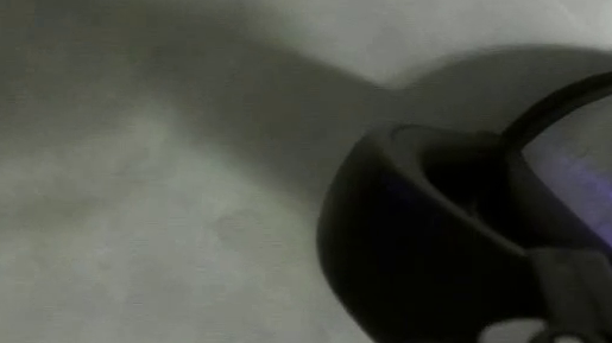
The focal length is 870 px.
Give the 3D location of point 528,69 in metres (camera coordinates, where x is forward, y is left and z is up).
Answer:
(0.372, -0.096, 0.045)

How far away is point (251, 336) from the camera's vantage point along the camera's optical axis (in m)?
0.419

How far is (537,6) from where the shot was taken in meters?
0.365

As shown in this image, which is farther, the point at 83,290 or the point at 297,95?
the point at 83,290

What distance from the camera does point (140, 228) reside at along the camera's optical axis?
0.412 m

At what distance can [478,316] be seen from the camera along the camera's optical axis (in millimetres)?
182

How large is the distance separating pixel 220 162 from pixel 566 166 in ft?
0.561

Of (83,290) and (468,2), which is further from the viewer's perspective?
(83,290)

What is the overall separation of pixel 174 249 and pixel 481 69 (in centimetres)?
16.3

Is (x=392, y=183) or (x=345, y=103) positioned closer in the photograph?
(x=392, y=183)

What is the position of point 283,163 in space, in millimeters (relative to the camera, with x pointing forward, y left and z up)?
(396, 9, 4)

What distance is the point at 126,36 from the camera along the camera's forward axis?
0.391 m

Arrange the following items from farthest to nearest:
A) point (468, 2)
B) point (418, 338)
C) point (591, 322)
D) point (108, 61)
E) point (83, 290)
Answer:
1. point (83, 290)
2. point (108, 61)
3. point (468, 2)
4. point (418, 338)
5. point (591, 322)

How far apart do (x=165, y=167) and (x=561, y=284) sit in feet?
0.917

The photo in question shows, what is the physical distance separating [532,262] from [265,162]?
24.5 cm

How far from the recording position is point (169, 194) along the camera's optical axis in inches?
16.00

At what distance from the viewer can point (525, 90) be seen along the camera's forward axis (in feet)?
1.227

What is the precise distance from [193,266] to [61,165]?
0.242 feet

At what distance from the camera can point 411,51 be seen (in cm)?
37.6

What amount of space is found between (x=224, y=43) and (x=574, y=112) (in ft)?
0.501

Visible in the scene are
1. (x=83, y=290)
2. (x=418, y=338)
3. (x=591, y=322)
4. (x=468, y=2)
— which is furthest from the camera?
(x=83, y=290)

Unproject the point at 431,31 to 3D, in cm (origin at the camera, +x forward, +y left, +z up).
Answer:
(37.3, -5.4, 6.0)

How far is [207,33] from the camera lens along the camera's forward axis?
1.268 feet
